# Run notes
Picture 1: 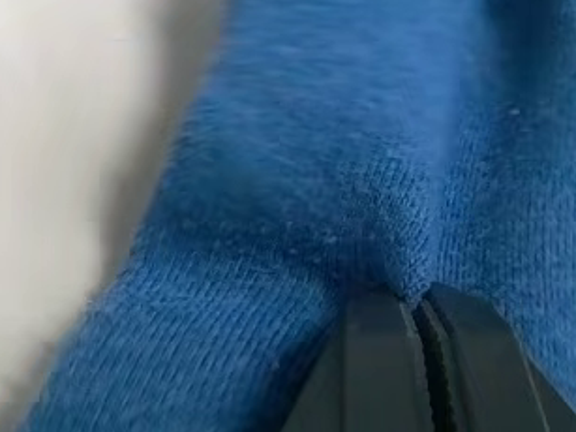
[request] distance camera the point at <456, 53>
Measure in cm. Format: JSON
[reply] {"estimate_cm": 13.3}
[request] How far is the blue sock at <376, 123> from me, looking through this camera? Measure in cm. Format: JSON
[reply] {"estimate_cm": 11.0}
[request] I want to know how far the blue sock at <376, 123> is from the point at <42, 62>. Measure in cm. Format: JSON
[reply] {"estimate_cm": 5.3}
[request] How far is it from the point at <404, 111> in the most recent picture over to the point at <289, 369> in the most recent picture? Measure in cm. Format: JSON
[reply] {"estimate_cm": 4.5}
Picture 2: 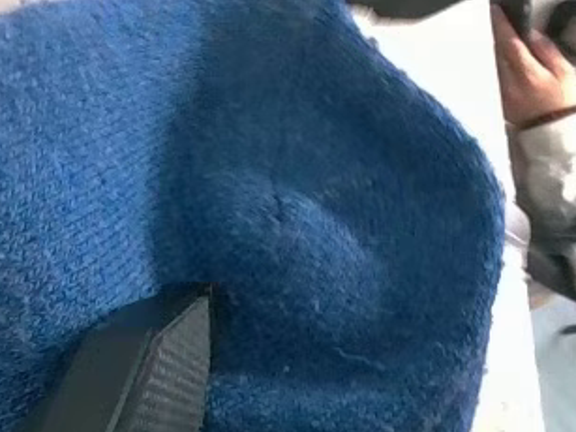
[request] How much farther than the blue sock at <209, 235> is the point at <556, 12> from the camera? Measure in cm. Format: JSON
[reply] {"estimate_cm": 6.3}
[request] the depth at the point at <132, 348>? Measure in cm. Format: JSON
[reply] {"estimate_cm": 7.6}
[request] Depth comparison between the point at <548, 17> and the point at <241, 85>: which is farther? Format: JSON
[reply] {"estimate": "point at <548, 17>"}
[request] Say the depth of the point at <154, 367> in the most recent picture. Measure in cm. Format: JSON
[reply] {"estimate_cm": 7.4}
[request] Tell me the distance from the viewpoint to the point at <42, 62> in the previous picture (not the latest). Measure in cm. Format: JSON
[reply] {"estimate_cm": 11.9}
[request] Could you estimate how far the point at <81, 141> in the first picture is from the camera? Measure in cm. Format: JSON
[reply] {"estimate_cm": 11.2}
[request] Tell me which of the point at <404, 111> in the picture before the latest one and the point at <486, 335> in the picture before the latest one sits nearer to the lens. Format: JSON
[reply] {"estimate": "point at <486, 335> in the picture before the latest one"}
